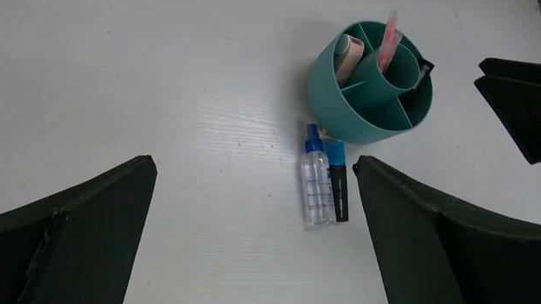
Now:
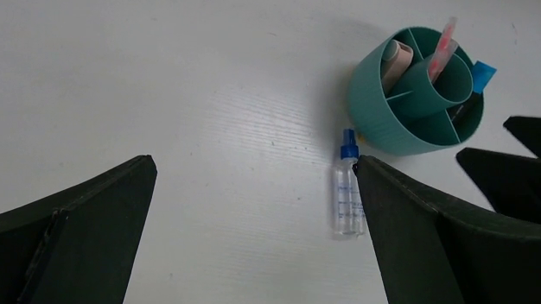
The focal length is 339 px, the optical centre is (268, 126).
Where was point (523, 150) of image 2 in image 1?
[474, 128]
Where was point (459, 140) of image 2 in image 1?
[411, 125]
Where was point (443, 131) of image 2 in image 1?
[396, 117]
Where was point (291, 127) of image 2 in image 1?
[256, 127]
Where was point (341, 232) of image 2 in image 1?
[313, 223]
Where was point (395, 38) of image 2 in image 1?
[346, 32]
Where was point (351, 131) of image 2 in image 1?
[314, 126]
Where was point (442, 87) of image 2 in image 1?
[392, 76]
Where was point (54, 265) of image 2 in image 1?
on the gripper
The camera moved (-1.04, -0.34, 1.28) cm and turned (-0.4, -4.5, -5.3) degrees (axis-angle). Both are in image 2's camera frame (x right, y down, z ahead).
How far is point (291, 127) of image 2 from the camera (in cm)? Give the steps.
Same point in image 1: (256, 127)
Lens distortion: small
Without the rotation = (256, 127) rotated by (0.4, 4.5, 5.3) degrees = (283, 125)
Parallax in x = 283 - 291 = -8 px, too small to triangulate
Depth ~ 42.7 cm
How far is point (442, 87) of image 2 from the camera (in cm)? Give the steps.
Same point in image 1: (392, 76)
Lens distortion: small
Without the rotation = (392, 76) rotated by (0.4, 4.5, 5.3) degrees = (428, 85)
Parallax in x = 428 - 442 = -14 px
Pixels from centre = 428 - 268 = 160 px
Depth = (focal length * move right - pixels from centre * move ahead) / parallax = (339 * (-1.04) - 160 * 1.28) / (-14) = (-352.56 - 204.8) / (-14) = -557.36 / (-14) = 39.8 cm
